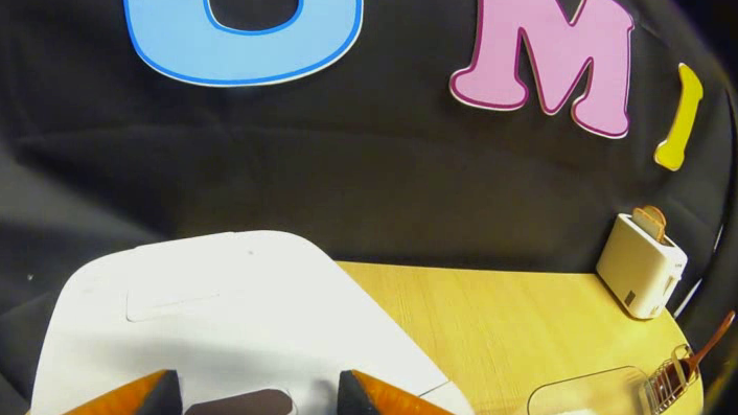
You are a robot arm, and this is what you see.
Query: The spot at (180, 104) is less than 20 cm from camera, true? (yes/no)
Result: no
Query: From the camera's point of view, which is nearer: the spot at (268, 101) or the spot at (484, 157)? Answer in a sentence.
Result: The spot at (268, 101) is nearer.
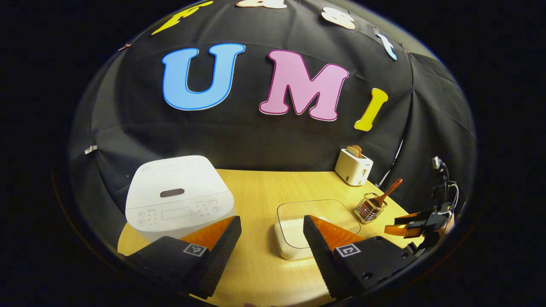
Query: The spot at (252, 80) is less than 20 cm from camera, true? (yes/no)
Result: no
Query: From the camera's point of view, which is nearer: the spot at (164, 132) or the spot at (274, 260)? Answer in a sentence.
Result: The spot at (274, 260) is nearer.
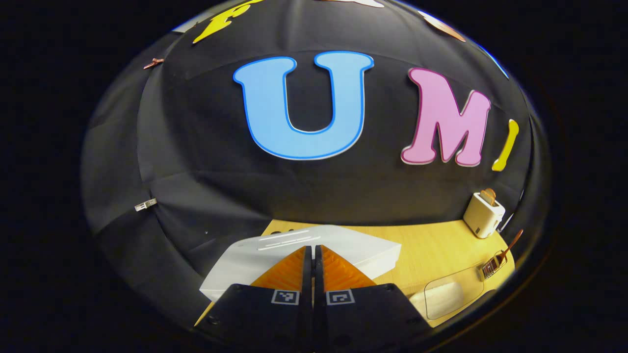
Query: The spot at (247, 76) is less than 60 cm from camera, true? (yes/no)
Result: yes
Query: From the camera's point of view, which is nearer: the spot at (207, 202) or the spot at (267, 95)? Answer in a sentence.
Result: The spot at (267, 95) is nearer.
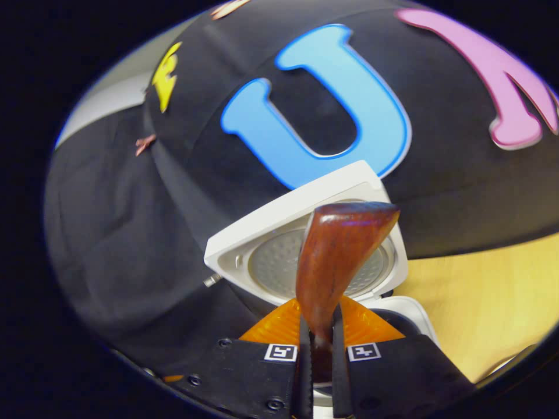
Query: The spot at (228, 312) is less than 25 cm from camera, true? (yes/no)
Result: no
Query: From the camera's point of view, which is nearer: the spot at (443, 305) or the spot at (373, 108)? Answer in a sentence.
Result: The spot at (373, 108) is nearer.
